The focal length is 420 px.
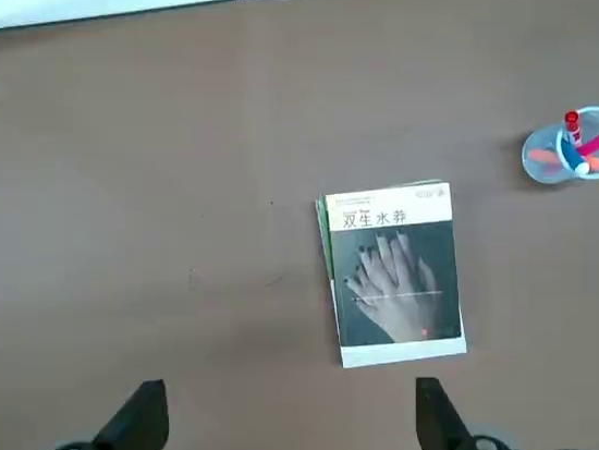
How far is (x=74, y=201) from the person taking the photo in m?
0.647

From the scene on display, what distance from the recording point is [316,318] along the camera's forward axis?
62.5 centimetres

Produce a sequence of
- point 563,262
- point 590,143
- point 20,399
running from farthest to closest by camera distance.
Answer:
point 20,399 > point 563,262 > point 590,143

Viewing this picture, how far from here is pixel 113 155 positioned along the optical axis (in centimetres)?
64.5

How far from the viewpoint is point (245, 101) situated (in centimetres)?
63.5

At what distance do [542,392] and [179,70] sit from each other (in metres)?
0.725

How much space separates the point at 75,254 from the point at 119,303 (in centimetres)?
9.9

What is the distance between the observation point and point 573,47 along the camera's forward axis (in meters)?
0.605

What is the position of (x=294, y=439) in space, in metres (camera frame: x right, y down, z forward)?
(-0.007, 0.321, 0.623)

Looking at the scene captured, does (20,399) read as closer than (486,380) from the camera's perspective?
No

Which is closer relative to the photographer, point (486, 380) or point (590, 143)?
point (590, 143)

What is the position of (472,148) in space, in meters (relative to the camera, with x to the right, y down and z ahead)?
(0.256, -0.113, 0.615)

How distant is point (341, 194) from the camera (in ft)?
1.870

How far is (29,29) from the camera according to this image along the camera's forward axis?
0.654m

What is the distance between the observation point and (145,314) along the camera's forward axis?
2.097 feet

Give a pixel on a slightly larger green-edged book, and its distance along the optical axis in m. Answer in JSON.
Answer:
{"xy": [325, 227], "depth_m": 0.588}

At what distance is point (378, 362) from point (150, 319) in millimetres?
342

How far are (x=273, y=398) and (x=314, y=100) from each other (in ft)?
1.467
